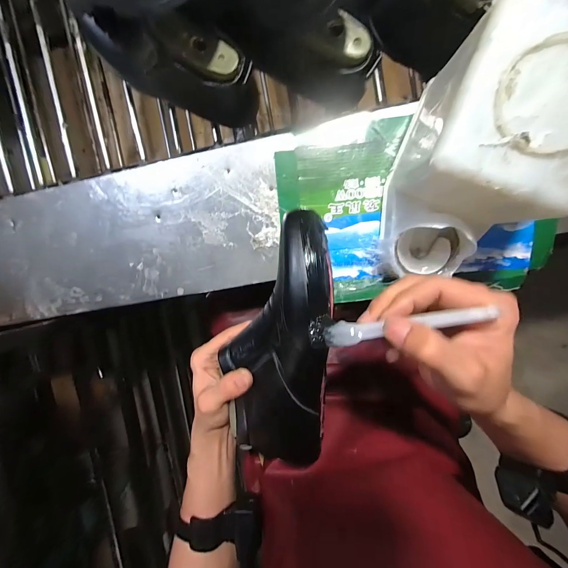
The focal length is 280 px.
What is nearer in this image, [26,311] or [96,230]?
[96,230]

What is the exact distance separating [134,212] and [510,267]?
0.58 m

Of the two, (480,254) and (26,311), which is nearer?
(480,254)

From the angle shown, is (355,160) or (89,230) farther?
(89,230)

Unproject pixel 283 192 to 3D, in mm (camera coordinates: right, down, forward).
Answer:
(-1, -136, 404)

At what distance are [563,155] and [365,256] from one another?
0.743 feet

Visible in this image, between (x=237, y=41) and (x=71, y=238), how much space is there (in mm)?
401

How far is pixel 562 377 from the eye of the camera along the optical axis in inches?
45.58

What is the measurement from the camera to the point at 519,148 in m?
0.21

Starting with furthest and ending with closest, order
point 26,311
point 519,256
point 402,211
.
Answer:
point 26,311, point 519,256, point 402,211

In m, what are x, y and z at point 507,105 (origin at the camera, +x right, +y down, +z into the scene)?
(0.178, -0.143, 0.212)

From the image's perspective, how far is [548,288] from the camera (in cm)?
115.9

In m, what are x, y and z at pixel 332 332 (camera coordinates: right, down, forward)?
(0.041, 0.040, 0.233)

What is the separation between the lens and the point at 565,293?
3.606 feet

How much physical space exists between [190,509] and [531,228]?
1.933 ft

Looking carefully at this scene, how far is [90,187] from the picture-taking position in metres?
0.46

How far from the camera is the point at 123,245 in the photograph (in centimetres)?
46.5

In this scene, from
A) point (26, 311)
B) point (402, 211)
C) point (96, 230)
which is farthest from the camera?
point (26, 311)

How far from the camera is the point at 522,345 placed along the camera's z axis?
1.29 meters

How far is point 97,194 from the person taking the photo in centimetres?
45.8

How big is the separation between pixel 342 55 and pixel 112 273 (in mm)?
466

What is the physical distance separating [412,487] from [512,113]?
36.6cm

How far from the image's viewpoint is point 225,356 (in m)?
0.33
